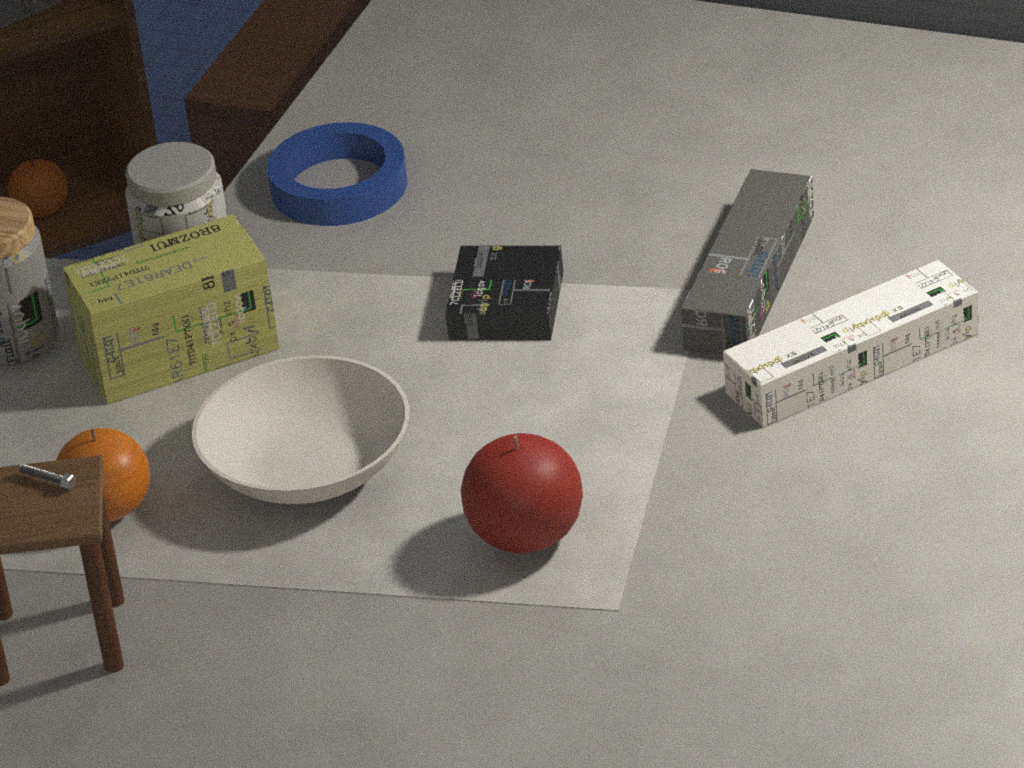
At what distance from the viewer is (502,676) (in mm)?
2355

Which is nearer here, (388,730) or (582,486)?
(388,730)

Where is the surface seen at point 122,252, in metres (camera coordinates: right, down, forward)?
(-0.277, -0.093, 2.630)

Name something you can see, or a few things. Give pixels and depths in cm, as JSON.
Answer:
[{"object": "bolt", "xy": [49, 476], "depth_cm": 236.1}]

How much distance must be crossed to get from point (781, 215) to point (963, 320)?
0.167 m

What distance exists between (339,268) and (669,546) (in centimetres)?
41.6

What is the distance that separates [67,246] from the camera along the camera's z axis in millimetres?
4400

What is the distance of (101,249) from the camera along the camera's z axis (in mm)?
4403

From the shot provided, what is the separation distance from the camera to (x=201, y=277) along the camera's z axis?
102.23 inches

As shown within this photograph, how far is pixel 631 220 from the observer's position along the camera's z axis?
274.7cm

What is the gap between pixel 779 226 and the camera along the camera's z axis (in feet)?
8.720

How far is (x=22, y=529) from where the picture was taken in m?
2.330

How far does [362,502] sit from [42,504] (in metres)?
0.253

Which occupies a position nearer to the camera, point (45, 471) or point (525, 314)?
point (45, 471)

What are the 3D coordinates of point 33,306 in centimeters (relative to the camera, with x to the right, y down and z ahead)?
(-34.2, -5.5, 264.3)

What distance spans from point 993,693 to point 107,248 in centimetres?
227.0

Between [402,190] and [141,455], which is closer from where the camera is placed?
[141,455]

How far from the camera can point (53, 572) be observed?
2478 millimetres
